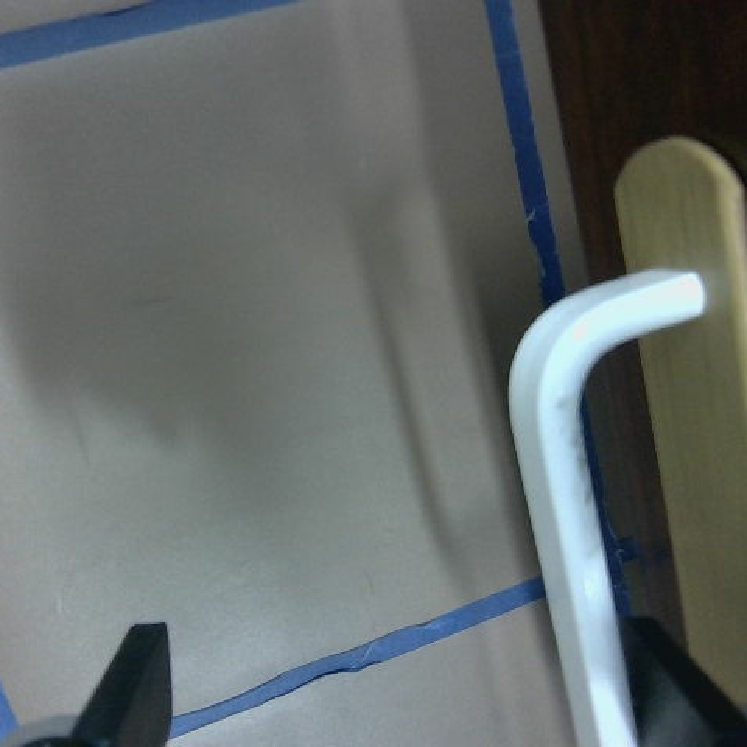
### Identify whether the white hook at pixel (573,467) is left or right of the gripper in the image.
right

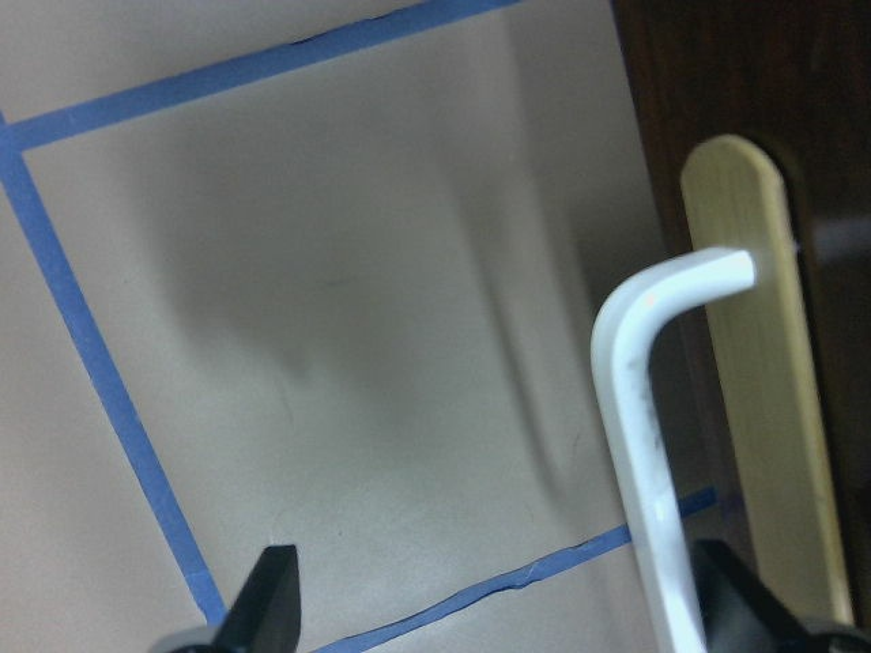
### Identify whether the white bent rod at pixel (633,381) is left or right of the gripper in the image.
right

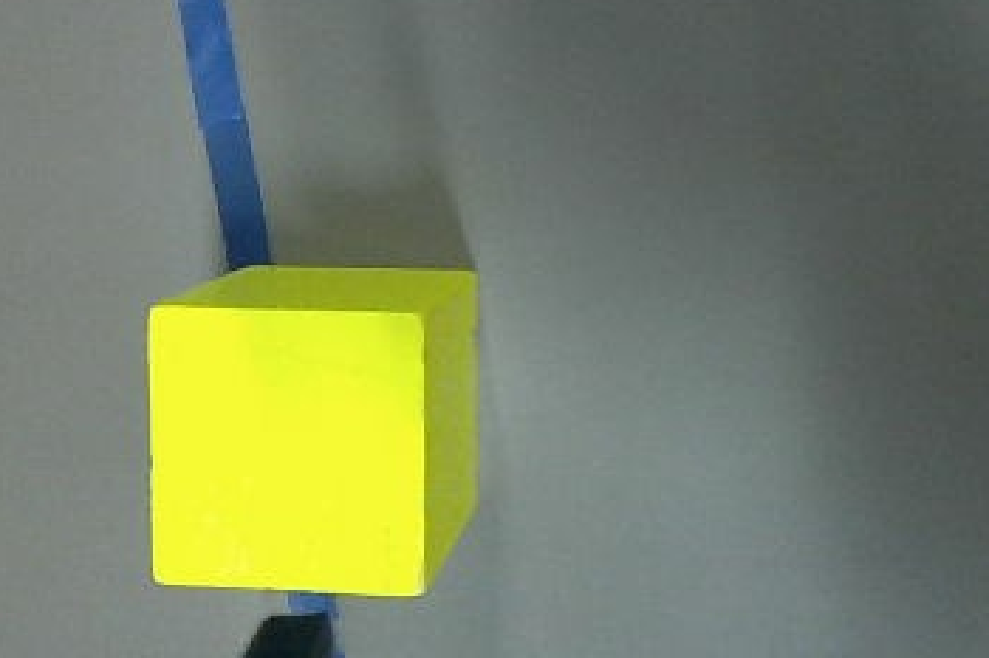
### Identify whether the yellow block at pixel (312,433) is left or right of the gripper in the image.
left

